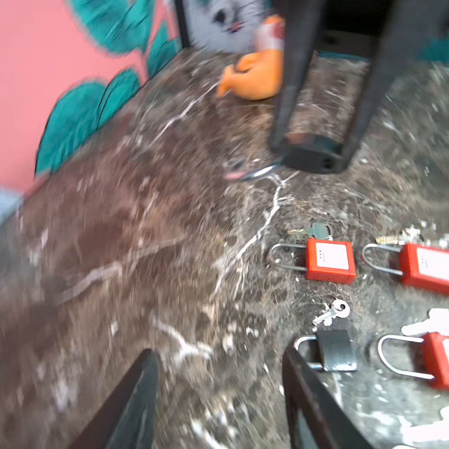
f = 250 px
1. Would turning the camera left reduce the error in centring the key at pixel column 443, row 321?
no
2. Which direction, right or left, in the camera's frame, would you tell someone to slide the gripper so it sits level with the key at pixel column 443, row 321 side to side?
right
